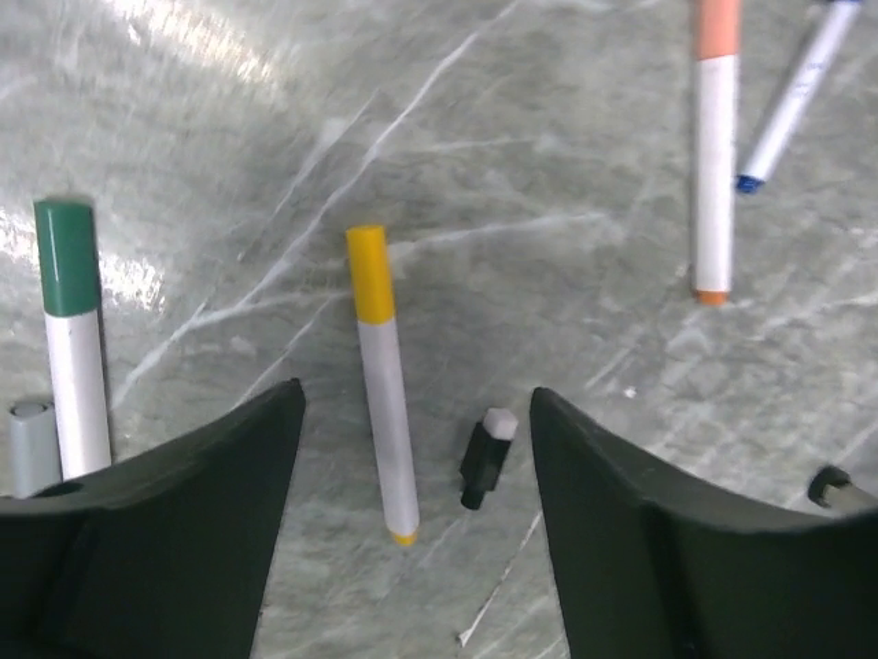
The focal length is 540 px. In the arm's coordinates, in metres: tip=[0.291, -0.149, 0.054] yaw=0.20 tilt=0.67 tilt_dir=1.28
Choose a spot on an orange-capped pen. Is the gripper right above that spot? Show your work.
Orange-capped pen: pixel (714, 137)
Spot straight below the gripper: (381, 353)
Offset right in the picture ≈ 0.124 m
Offset up in the picture ≈ 0.073 m
Picture right, in the arm's axes = (cos(yaw), sin(yaw)) = (cos(0.20), sin(0.20)) = (0.980, 0.199)
Picture up, in the arm's axes = (-sin(yaw), cos(yaw)) = (-0.199, 0.980)
Move = offset right × picture right + offset up × picture up = 0.124 × (0.980, 0.199) + 0.073 × (-0.199, 0.980) = (0.107, 0.096) m
Target = tip + move = (0.291, -0.149) + (0.107, 0.096) = (0.398, -0.053) m
Length of the move = √(0.107² + 0.096²) = 0.144 m
Lined up (within 0.02 m)? 0.144 ≥ 0.02, so no
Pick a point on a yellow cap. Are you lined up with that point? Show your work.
Yellow cap: pixel (368, 275)
Spot straight below the gripper: (381, 353)
Offset right in the picture ≈ -0.005 m
Offset up in the picture ≈ 0.027 m
Picture right, in the arm's axes = (cos(yaw), sin(yaw)) = (cos(0.20), sin(0.20)) = (0.980, 0.199)
Picture up, in the arm's axes = (-sin(yaw), cos(yaw)) = (-0.199, 0.980)
Move = offset right × picture right + offset up × picture up = -0.005 × (0.980, 0.199) + 0.027 × (-0.199, 0.980) = (-0.010, 0.025) m
Target = tip + move = (0.291, -0.149) + (-0.010, 0.025) = (0.281, -0.124) m
Length of the move = √((-0.010)² + 0.025²) = 0.027 m
Lined up (within 0.02 m)? 0.027 ≥ 0.02, so no
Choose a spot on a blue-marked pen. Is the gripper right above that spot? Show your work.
Blue-marked pen: pixel (803, 83)
Spot straight below the gripper: (381, 353)
Offset right in the picture ≈ 0.161 m
Offset up in the picture ≈ 0.093 m
Picture right, in the arm's axes = (cos(yaw), sin(yaw)) = (cos(0.20), sin(0.20)) = (0.980, 0.199)
Picture up, in the arm's axes = (-sin(yaw), cos(yaw)) = (-0.199, 0.980)
Move = offset right × picture right + offset up × picture up = 0.161 × (0.980, 0.199) + 0.093 × (-0.199, 0.980) = (0.139, 0.123) m
Target = tip + move = (0.291, -0.149) + (0.139, 0.123) = (0.430, -0.026) m
Length of the move = √(0.139² + 0.123²) = 0.186 m
Lined up (within 0.02 m)? 0.186 ≥ 0.02, so no
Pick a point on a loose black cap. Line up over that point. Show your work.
Loose black cap: pixel (486, 457)
Spot straight below the gripper: (381, 353)
Offset right in the picture ≈ 0.038 m
Offset up in the picture ≈ -0.044 m
Picture right, in the arm's axes = (cos(yaw), sin(yaw)) = (cos(0.20), sin(0.20)) = (0.980, 0.199)
Picture up, in the arm's axes = (-sin(yaw), cos(yaw)) = (-0.199, 0.980)
Move = offset right × picture right + offset up × picture up = 0.038 × (0.980, 0.199) + (-0.044) × (-0.199, 0.980) = (0.046, -0.036) m
Target = tip + move = (0.291, -0.149) + (0.046, -0.036) = (0.337, -0.185) m
Length of the move = √(0.046² + (-0.036)²) = 0.058 m
Lined up already (within 0.02 m)? 0.058 ≥ 0.02, so no
